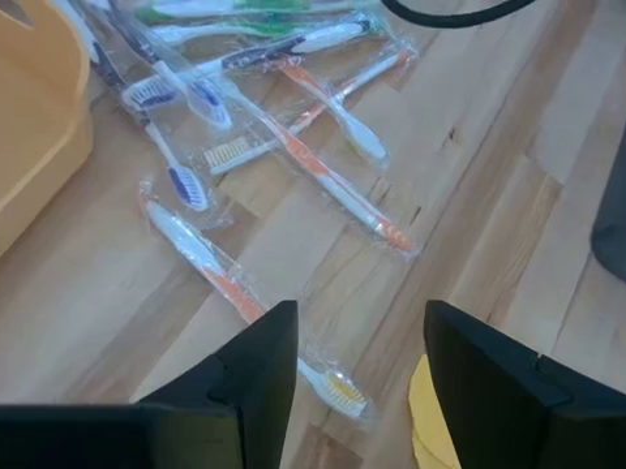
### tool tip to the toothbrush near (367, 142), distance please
214 mm

